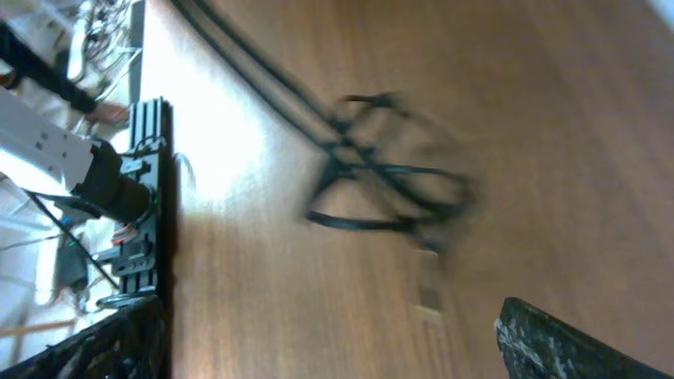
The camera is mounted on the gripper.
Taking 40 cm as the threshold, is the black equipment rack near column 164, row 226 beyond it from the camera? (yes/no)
yes

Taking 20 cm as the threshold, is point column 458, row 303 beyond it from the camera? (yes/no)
yes

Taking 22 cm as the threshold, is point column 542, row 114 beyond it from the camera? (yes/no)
yes

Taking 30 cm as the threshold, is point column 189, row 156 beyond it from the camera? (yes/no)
yes

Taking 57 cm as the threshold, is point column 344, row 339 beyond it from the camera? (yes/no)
no

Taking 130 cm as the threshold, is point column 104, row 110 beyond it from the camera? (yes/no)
yes

